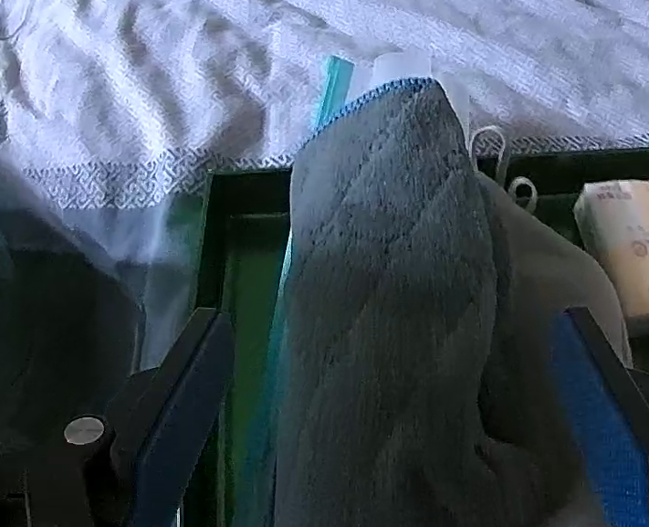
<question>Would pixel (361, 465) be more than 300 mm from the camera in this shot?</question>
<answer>No</answer>
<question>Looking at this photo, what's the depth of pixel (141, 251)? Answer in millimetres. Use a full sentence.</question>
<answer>From where the picture was taken, pixel (141, 251) is about 270 mm away.</answer>
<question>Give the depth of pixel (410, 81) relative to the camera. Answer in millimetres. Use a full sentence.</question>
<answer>Relative to the camera, pixel (410, 81) sits at a depth of 190 mm.</answer>
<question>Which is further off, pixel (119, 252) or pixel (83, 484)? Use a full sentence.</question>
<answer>Looking at pixel (119, 252) and pixel (83, 484), the one further back is pixel (119, 252).</answer>
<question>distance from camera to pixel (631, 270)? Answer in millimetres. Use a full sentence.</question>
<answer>From the viewpoint of this photo, pixel (631, 270) is 212 mm away.</answer>
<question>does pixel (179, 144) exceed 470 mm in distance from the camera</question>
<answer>No</answer>
